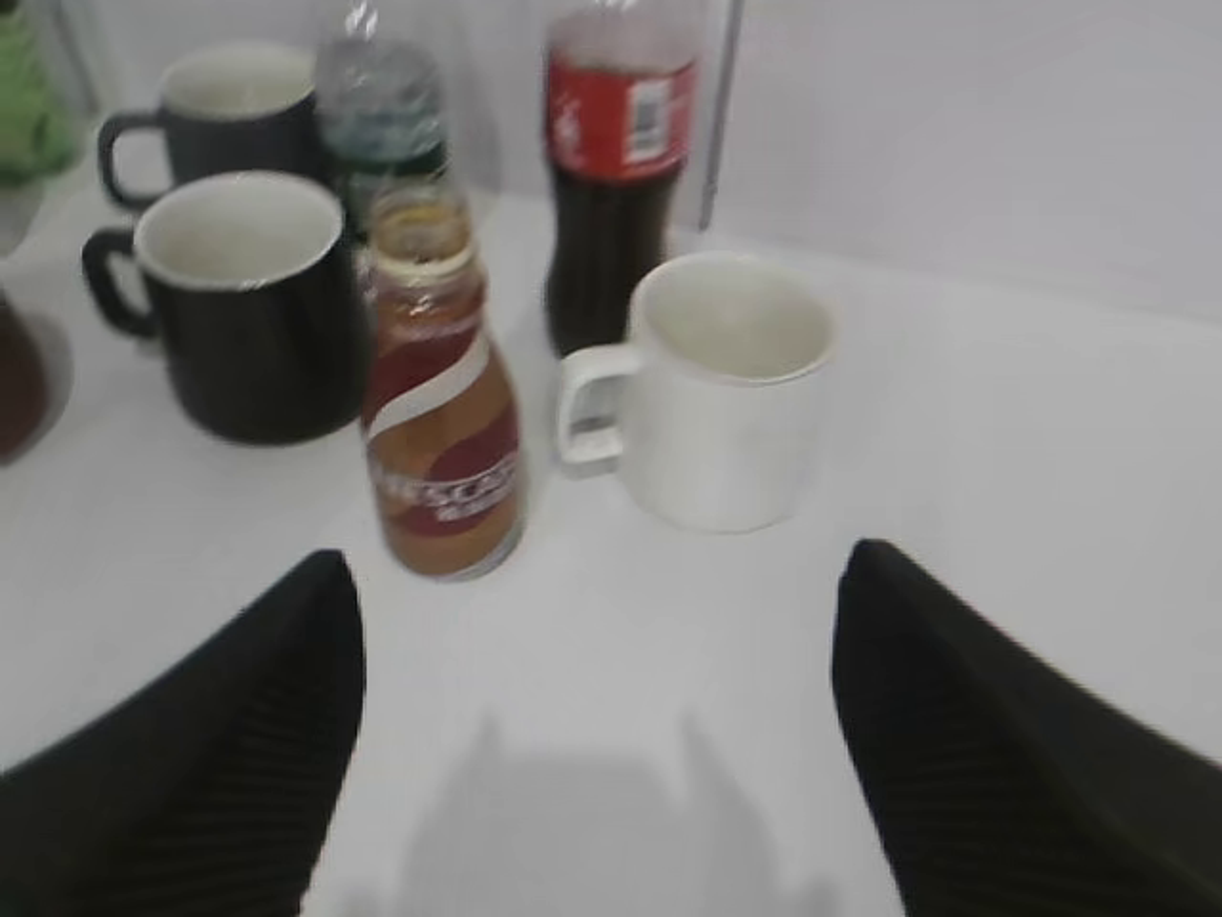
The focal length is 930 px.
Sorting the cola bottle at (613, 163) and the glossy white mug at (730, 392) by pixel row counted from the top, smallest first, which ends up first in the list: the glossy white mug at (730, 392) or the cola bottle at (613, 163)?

the cola bottle

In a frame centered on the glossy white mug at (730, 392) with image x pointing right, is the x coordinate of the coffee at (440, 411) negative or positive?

negative

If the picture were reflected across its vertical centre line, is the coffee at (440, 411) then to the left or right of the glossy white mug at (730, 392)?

right

